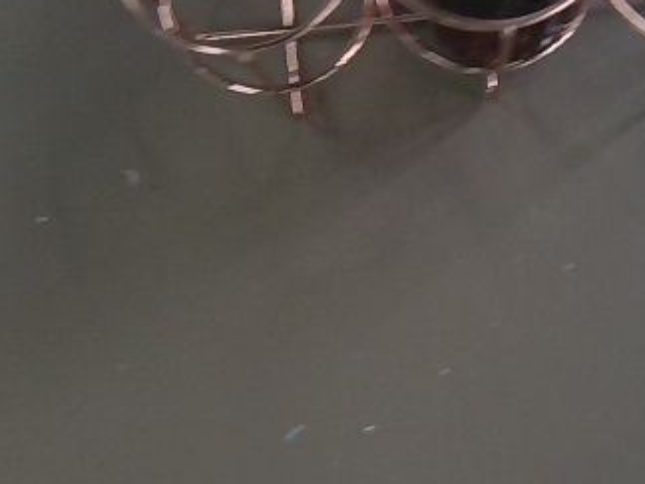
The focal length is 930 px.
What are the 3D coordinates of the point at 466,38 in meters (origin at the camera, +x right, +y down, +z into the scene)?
(0.060, -0.084, 0.378)

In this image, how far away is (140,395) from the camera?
411 mm

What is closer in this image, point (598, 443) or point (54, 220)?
point (598, 443)

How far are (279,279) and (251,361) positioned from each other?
0.122 feet

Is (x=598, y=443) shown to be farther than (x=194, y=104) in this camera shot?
No

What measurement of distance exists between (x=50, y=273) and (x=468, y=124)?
19.5 centimetres

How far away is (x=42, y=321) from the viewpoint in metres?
0.417

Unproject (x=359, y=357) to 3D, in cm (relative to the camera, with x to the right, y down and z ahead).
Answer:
(1.6, 5.0, 40.3)

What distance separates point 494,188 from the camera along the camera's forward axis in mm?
402

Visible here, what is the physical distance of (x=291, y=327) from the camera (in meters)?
0.407

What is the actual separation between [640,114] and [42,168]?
0.871 feet

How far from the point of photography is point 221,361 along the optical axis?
40.9cm

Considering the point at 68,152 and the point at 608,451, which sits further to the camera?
the point at 68,152

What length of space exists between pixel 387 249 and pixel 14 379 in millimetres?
170

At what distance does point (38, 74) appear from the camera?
0.425m

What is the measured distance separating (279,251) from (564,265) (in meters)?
0.125

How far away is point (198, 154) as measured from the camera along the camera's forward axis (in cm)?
41.5

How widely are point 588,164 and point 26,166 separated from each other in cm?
24.8

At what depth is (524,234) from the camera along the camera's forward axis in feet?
1.311

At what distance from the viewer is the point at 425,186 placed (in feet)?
1.329

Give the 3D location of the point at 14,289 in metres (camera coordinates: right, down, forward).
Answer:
(-0.133, 0.021, 0.419)
